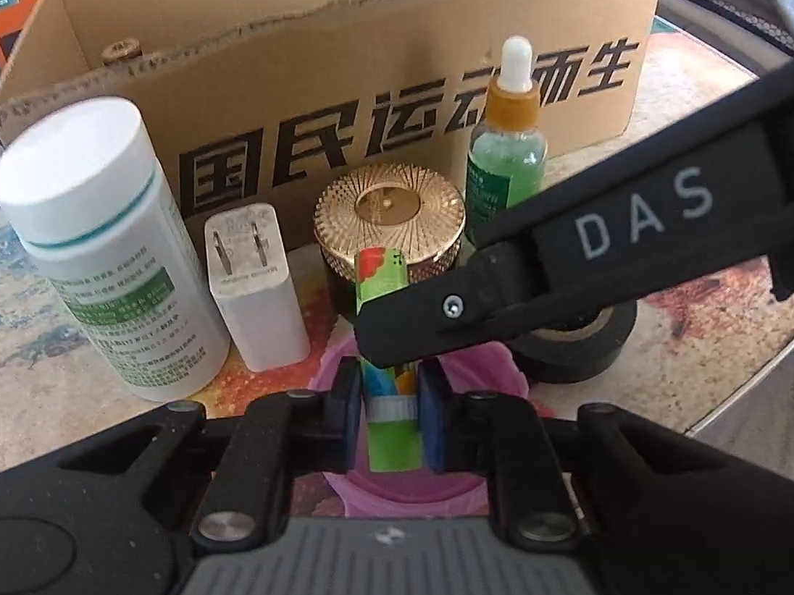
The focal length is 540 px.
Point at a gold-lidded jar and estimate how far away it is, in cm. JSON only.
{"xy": [389, 213], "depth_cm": 20.2}
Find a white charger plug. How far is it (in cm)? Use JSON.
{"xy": [253, 285], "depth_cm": 17.7}
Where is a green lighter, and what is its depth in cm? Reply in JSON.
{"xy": [389, 426], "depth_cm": 12.9}
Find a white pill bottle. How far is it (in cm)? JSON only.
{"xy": [109, 242], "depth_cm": 14.1}
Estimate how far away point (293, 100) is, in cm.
19.7
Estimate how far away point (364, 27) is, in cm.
18.8
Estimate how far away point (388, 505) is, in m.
0.136
